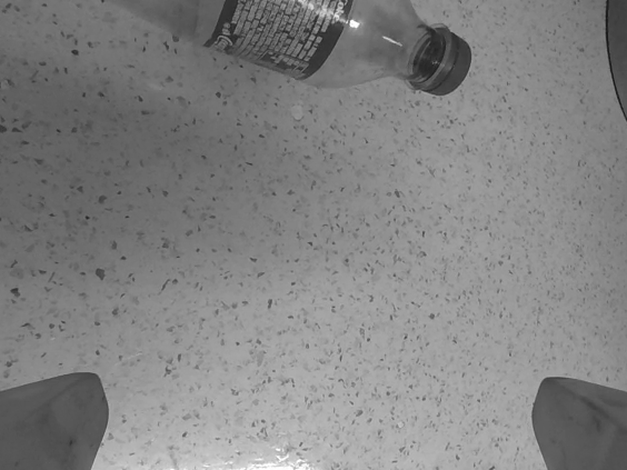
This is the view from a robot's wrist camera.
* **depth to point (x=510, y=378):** 11.1 inches.
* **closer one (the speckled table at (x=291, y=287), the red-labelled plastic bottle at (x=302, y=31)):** The red-labelled plastic bottle.
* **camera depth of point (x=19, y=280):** 6.0 inches.
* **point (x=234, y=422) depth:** 7.4 inches.
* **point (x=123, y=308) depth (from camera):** 6.6 inches.
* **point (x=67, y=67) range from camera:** 6.4 inches.
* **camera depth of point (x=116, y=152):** 6.7 inches.
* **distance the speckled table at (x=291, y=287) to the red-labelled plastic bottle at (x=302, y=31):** 4.3 inches.
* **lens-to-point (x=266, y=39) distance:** 6.1 inches.
